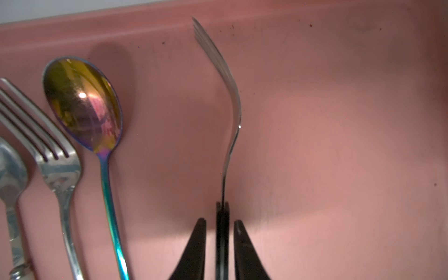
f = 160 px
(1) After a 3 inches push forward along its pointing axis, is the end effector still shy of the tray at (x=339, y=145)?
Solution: no
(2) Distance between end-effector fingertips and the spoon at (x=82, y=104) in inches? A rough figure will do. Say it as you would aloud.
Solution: four inches
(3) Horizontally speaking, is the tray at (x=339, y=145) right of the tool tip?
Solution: yes
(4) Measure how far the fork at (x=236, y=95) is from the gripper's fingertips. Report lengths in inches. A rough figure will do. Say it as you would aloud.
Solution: three inches
